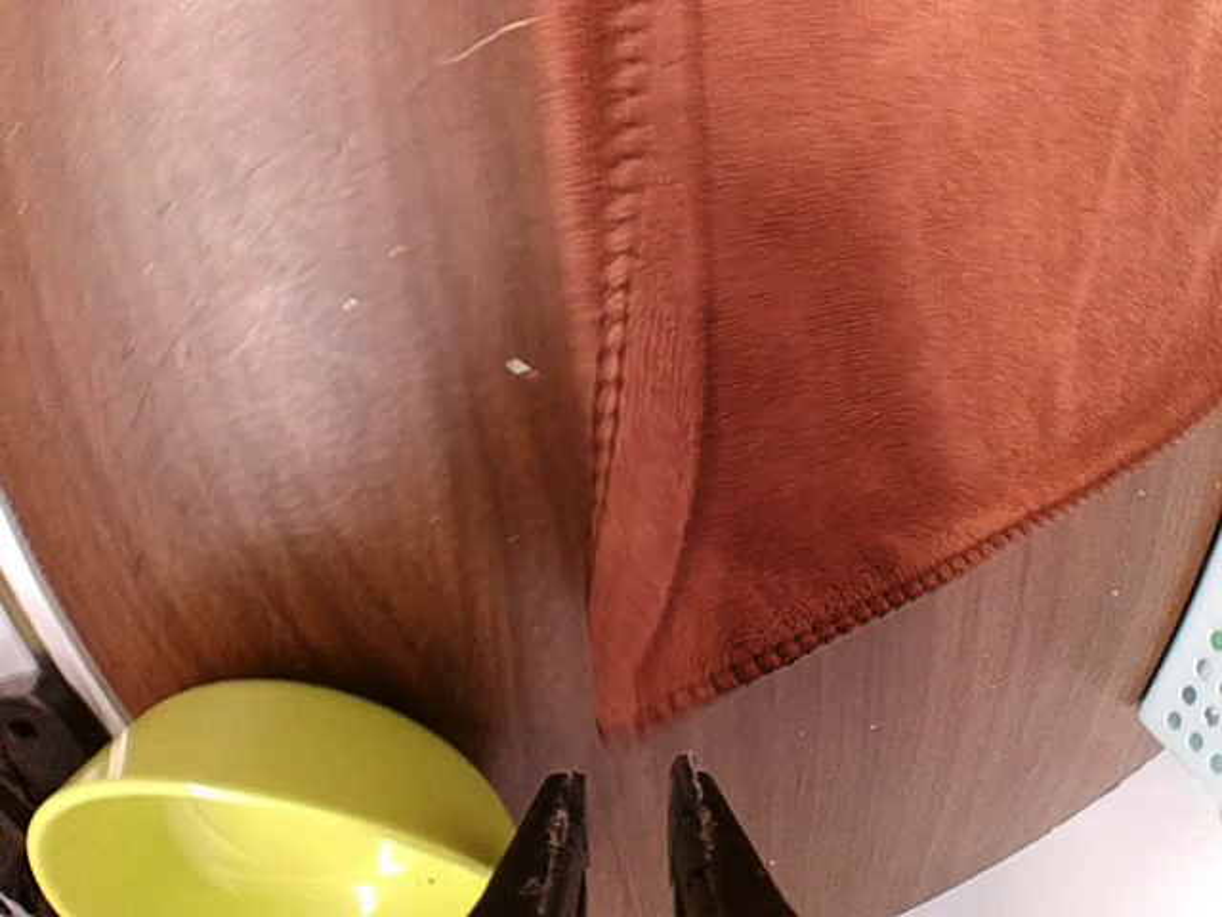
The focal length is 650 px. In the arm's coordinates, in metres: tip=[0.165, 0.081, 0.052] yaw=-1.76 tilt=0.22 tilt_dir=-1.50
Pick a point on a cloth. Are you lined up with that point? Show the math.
Cloth: at (892, 268)
Going straight down, the gripper lands at: (583, 635)
Gap right in the image ~ 0.064 m
Gap up in the image ~ 0.075 m
Image right, in the arm's axes = (cos(yaw), sin(yaw)) = (cos(-1.76), sin(-1.76)) = (-0.188, -0.982)
Image up, in the arm's axes = (-sin(yaw), cos(yaw)) = (0.982, -0.188)
Move = gap right * image right + gap up * image up = 0.064 * (-0.188, -0.982) + 0.075 * (0.982, -0.188) = (0.062, -0.077) m
Goal = tip + move = (0.165, 0.081) + (0.062, -0.077) = (0.227, 0.004) m
Distance to move = sqrt(0.062**2 + (-0.077)**2) = 0.099 m
Lined up (within 0.02 m)? 0.099 >= 0.02, so no
